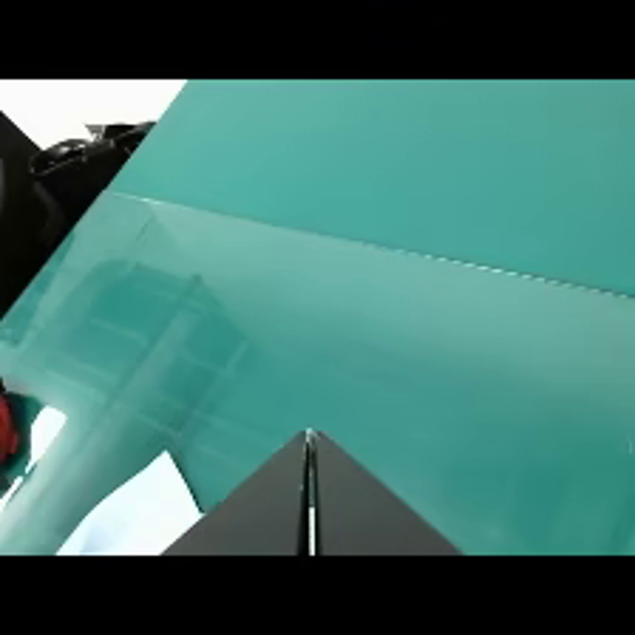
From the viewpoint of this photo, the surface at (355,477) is 5.4 in away.
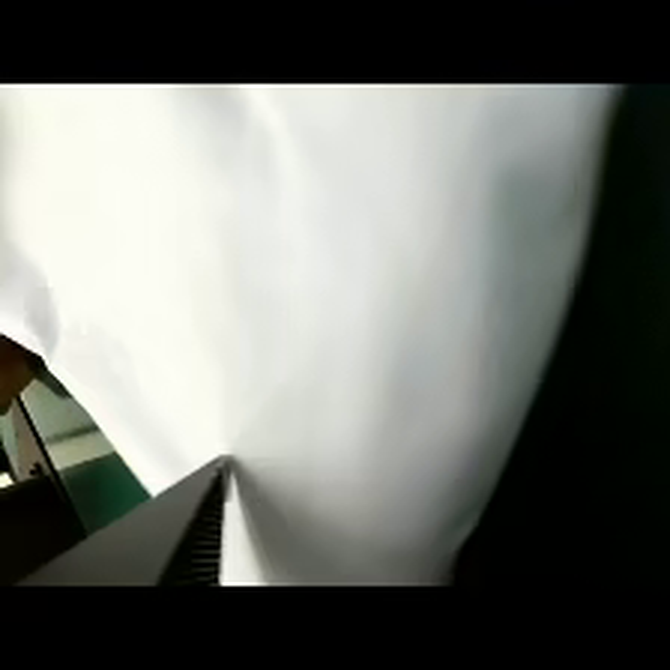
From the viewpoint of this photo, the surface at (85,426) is 18.5 in away.
